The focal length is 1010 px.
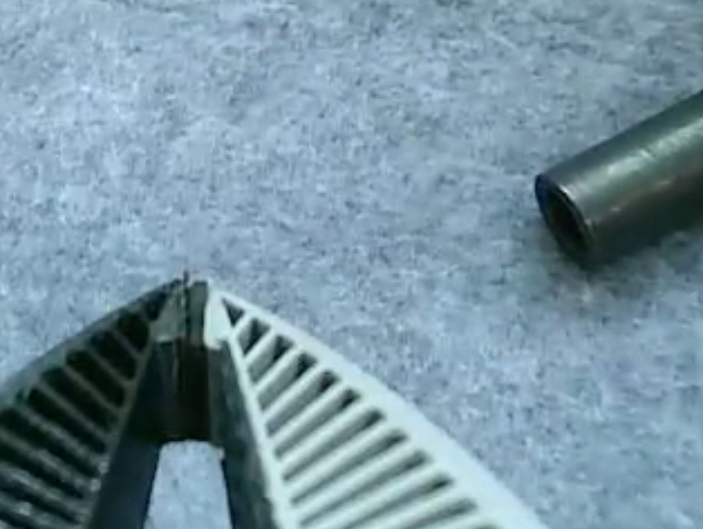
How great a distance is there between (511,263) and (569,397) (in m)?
0.024

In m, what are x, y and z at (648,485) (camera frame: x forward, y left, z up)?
(0.162, -0.044, -0.033)

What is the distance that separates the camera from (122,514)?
0.104 metres

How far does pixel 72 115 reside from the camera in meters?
0.192

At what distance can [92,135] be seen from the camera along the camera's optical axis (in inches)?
7.45

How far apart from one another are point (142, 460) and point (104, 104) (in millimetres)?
99

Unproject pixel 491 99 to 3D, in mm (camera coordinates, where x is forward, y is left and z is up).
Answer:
(186, -25, 30)

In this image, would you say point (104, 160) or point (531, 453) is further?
point (104, 160)

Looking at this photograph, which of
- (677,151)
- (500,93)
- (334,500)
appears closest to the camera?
(334,500)

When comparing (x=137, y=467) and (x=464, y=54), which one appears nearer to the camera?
(x=137, y=467)

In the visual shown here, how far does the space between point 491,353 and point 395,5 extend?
0.230 ft

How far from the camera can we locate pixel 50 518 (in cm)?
9.0

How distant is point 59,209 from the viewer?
7.25 inches

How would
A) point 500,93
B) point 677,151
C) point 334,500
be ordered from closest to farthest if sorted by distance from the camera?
point 334,500
point 677,151
point 500,93

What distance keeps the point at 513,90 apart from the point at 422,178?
0.024 metres

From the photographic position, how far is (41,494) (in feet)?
0.299

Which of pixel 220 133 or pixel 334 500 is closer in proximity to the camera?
pixel 334 500

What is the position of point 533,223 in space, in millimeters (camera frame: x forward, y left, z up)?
(177, -31, 7)

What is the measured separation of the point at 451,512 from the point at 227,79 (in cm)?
11.9

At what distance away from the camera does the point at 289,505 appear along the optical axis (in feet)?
0.303

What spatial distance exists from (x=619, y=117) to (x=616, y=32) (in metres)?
0.018

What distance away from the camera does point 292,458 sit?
9.8 cm

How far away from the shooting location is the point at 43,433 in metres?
0.098
